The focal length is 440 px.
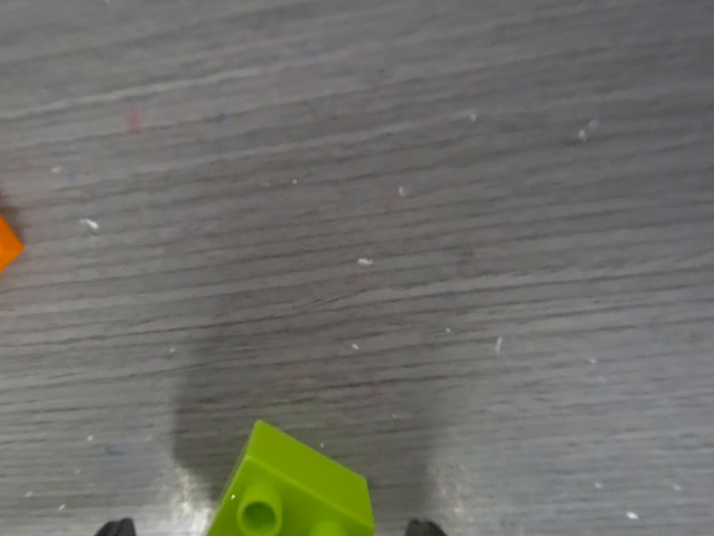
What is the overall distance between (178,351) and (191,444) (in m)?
0.023

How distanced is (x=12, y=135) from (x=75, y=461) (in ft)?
0.260

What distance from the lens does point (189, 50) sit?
0.099 m

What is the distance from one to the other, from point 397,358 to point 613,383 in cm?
4.9

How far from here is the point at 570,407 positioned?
110 millimetres

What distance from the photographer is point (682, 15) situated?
4.15 inches

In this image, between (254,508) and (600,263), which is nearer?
(254,508)

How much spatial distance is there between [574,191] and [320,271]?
0.191 feet

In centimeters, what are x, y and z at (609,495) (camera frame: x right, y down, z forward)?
(5.8, 5.0, 11.2)

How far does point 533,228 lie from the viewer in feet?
0.351

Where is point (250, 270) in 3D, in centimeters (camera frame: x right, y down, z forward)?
(-2.6, 0.1, 10.3)

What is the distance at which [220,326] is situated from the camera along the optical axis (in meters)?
0.104

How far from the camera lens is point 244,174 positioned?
0.102 metres

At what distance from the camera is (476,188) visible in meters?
0.105

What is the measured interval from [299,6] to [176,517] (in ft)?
0.397

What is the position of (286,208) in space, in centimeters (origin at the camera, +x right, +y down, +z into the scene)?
(-1.7, -1.3, 10.3)

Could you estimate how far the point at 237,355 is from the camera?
105mm

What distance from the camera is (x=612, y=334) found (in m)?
0.110

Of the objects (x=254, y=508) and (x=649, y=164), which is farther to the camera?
(x=649, y=164)

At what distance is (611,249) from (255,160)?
3.22 inches
